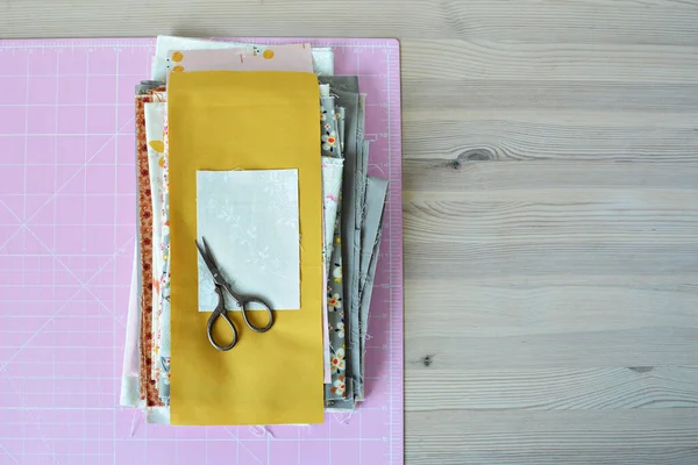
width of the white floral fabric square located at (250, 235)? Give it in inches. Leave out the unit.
3.6
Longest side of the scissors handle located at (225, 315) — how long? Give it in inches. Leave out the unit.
2.1
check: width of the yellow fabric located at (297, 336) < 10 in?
Yes.
